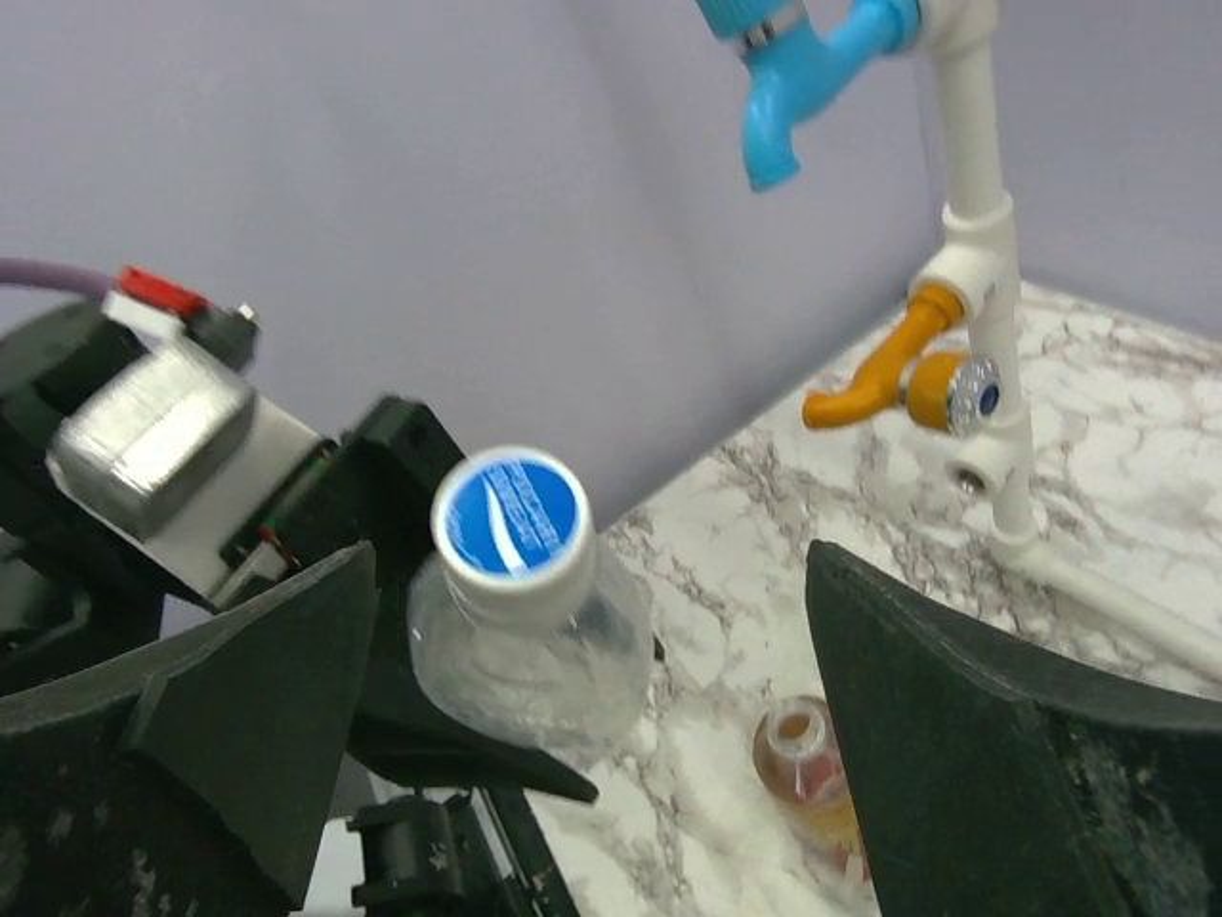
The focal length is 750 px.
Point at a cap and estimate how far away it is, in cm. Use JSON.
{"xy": [510, 511], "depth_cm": 13.9}
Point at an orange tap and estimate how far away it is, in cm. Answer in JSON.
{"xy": [936, 310], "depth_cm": 38.2}
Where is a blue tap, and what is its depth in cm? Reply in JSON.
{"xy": [799, 67], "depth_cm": 27.0}
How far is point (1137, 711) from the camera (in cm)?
6.3
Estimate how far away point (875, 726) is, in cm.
10.6
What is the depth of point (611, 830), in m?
0.579
